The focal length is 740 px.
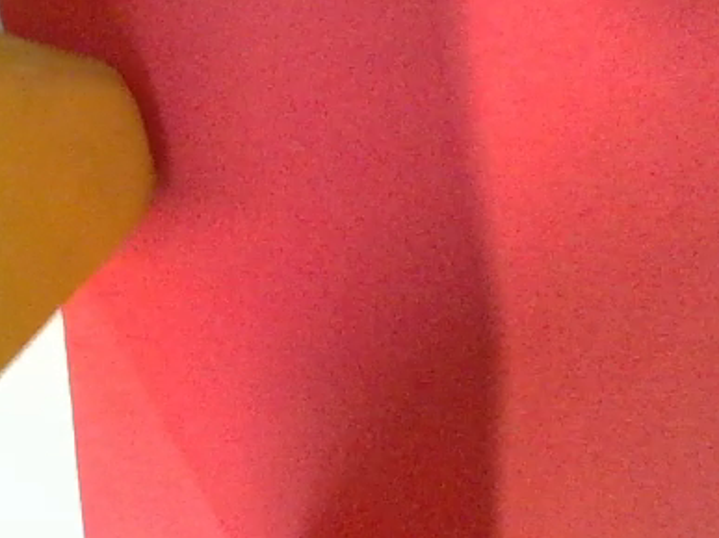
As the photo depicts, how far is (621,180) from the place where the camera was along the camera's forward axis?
6.4 cm

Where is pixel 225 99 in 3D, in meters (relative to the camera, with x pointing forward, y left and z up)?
(0.082, 0.015, 0.019)

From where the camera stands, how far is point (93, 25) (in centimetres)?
8.9

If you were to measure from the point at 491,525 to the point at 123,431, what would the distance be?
5.3cm

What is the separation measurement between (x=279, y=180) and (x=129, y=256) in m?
0.026

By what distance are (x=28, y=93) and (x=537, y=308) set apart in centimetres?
5.2

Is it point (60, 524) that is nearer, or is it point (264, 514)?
point (264, 514)

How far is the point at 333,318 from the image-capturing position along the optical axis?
0.264 ft

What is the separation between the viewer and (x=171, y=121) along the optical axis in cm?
8.6

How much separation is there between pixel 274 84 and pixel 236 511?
0.053m

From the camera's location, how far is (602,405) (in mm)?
68

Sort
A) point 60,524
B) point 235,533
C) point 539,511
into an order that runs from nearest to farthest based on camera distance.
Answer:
point 539,511 → point 235,533 → point 60,524

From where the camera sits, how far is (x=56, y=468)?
4.40 inches

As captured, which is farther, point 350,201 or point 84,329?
point 84,329

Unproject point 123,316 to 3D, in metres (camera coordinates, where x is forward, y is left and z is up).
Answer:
(0.096, 0.032, -0.006)

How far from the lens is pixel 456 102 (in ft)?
0.230

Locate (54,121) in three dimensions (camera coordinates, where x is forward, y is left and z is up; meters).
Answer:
(0.071, 0.030, 0.015)

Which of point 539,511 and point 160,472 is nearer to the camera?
point 539,511

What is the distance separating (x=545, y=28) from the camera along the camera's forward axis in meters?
0.065

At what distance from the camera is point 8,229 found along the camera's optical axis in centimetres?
6.8

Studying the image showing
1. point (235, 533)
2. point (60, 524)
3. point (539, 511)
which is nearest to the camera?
point (539, 511)

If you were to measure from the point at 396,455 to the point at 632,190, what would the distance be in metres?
0.036

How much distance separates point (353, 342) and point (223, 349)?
18 mm
